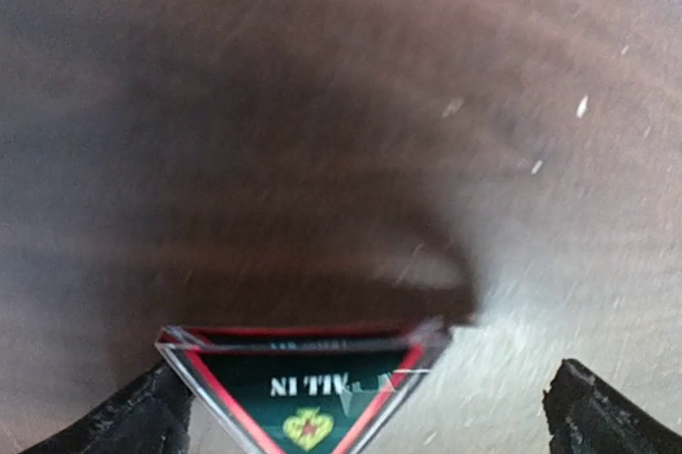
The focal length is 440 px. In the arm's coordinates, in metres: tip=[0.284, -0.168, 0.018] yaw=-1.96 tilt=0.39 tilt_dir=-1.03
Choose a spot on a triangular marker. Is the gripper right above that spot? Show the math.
Triangular marker: pixel (298, 394)
Going straight down, the gripper lands at: (368, 390)
Offset right in the image: about -0.016 m
Offset up in the image: about 0.002 m
Image right, in the arm's axes = (cos(yaw), sin(yaw)) = (cos(-1.96), sin(-1.96)) = (-0.379, -0.925)
Image up, in the arm's axes = (-sin(yaw), cos(yaw)) = (0.925, -0.379)
Move = offset right * image right + offset up * image up = -0.016 * (-0.379, -0.925) + 0.002 * (0.925, -0.379) = (0.008, 0.014) m
Target = tip + move = (0.284, -0.168) + (0.008, 0.014) = (0.292, -0.154) m
Length of the move = sqrt(0.008^2 + 0.014^2) = 0.016 m
Lined up (within 0.02 m)? 0.016 < 0.02, so yes
